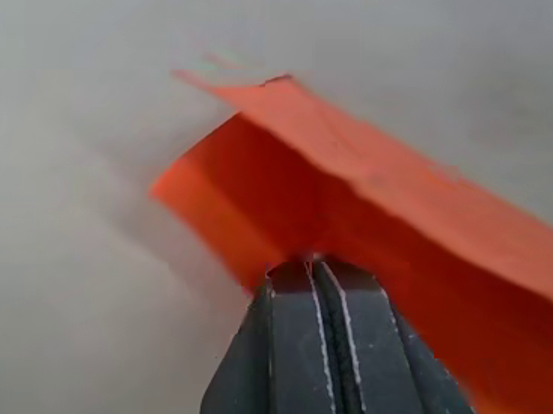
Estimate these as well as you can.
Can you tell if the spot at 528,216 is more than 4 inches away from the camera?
Yes.
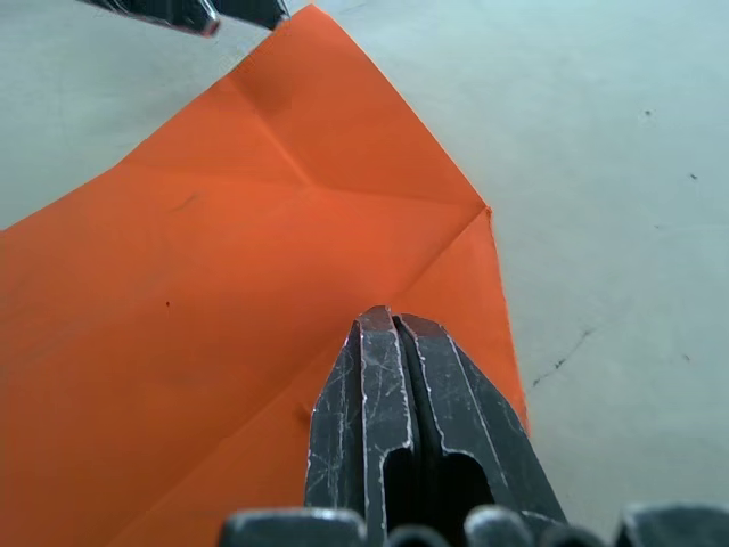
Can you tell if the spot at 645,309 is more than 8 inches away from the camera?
No.
